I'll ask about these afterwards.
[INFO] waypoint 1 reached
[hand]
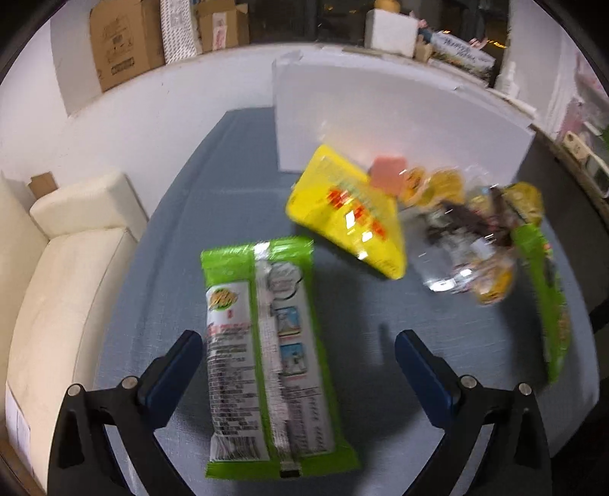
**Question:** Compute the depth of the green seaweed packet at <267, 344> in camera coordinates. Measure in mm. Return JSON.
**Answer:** {"answer_mm": 126}

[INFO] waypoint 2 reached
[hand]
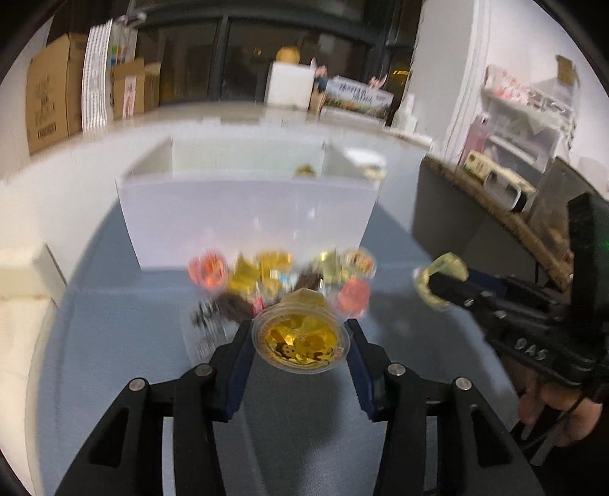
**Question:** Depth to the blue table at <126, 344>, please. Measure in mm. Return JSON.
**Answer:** {"answer_mm": 176}

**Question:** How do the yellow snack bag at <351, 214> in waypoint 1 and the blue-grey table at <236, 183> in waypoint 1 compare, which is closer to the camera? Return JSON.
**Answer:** {"answer": "yellow snack bag"}

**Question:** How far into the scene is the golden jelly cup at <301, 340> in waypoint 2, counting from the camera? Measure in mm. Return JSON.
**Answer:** {"answer_mm": 105}

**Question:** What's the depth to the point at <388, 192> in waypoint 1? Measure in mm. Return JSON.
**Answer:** {"answer_mm": 199}

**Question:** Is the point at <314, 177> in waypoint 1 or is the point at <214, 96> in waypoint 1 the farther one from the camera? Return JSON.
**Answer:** {"answer": "point at <214, 96> in waypoint 1"}

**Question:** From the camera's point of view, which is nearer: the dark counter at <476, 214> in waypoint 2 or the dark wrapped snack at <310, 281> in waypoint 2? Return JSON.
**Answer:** {"answer": "dark wrapped snack"}

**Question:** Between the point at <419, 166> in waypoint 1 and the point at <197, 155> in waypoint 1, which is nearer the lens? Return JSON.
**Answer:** {"answer": "point at <419, 166> in waypoint 1"}

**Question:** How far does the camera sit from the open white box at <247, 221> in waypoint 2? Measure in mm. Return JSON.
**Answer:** {"answer_mm": 239}

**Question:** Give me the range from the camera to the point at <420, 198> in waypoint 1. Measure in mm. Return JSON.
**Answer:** {"answer_mm": 196}

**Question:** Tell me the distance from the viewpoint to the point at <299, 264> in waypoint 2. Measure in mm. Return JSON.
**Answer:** {"answer_mm": 298}

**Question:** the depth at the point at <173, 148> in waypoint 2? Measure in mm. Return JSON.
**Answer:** {"answer_mm": 334}

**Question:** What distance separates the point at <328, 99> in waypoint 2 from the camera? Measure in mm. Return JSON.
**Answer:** {"answer_mm": 704}

